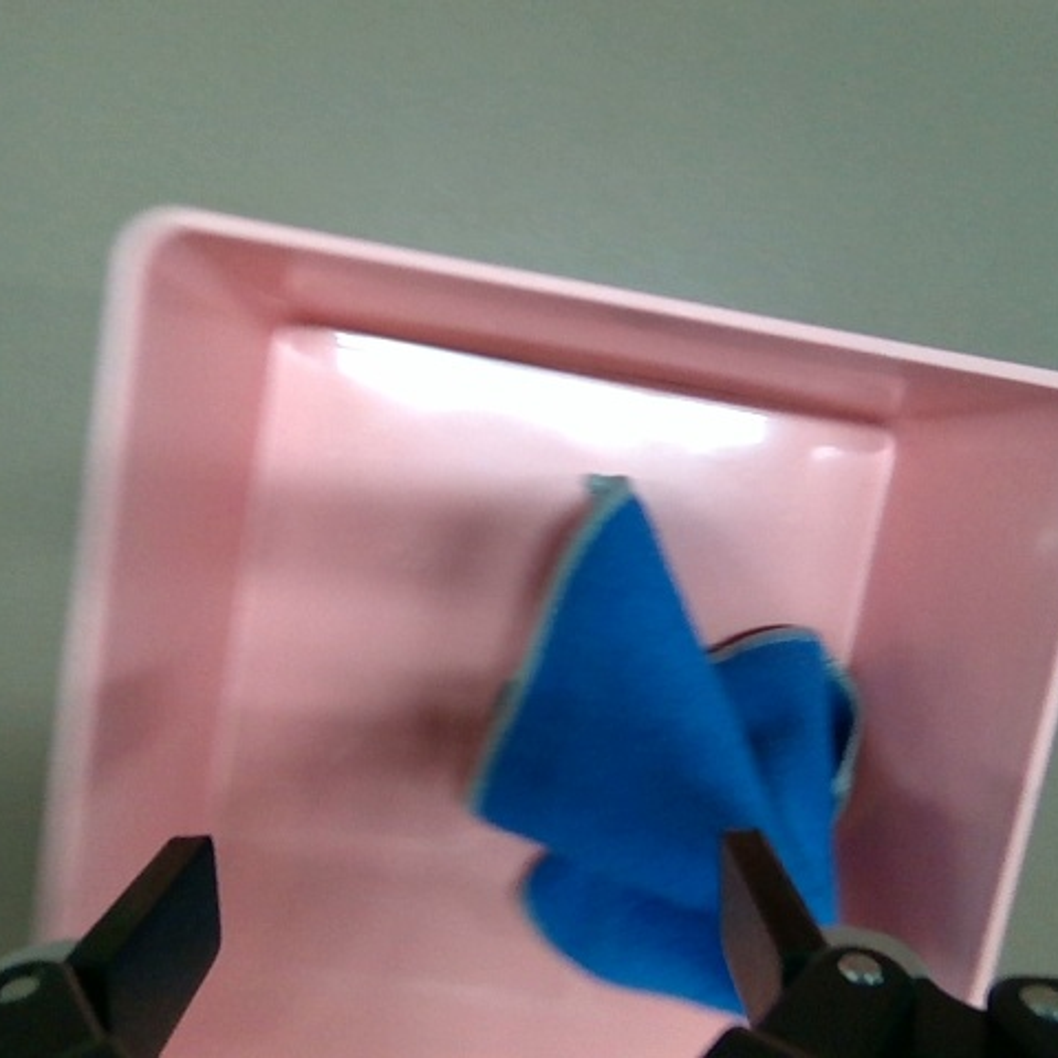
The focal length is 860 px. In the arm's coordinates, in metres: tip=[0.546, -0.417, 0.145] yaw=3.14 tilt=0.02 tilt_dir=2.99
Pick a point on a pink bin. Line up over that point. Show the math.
Pink bin: pixel (349, 439)
Where the gripper would land: (486, 650)
Gap right in the image ≈ -0.046 m
Gap up in the image ≈ 0.076 m
Image right, in the arm's axes = (cos(yaw), sin(yaw)) = (cos(3.14), sin(3.14)) = (-1.000, 0.002)
Image up, in the arm's axes = (-sin(yaw), cos(yaw)) = (-0.002, -1.000)
Move = gap right × image right + gap up × image up = -0.046 × (-1.000, 0.002) + 0.076 × (-0.002, -1.000) = (0.046, -0.076) m
Goal = tip + move = (0.546, -0.417) + (0.046, -0.076) = (0.592, -0.493) m
Distance to move = √(0.046² + (-0.076)²) = 0.089 m
Already lined up (within 0.02 m)? 0.089 ≥ 0.02, so no
